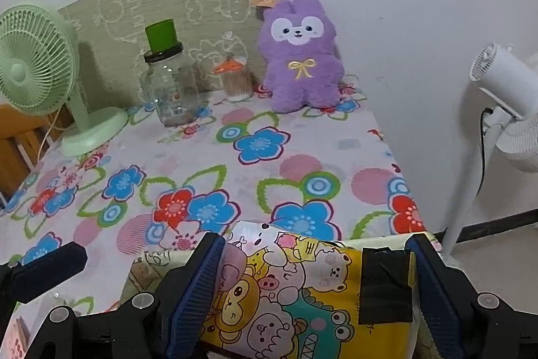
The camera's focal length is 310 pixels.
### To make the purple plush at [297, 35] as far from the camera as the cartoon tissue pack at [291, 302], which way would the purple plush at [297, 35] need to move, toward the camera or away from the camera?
toward the camera

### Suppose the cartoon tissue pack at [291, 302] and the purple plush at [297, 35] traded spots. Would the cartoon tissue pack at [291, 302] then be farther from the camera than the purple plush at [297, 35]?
yes

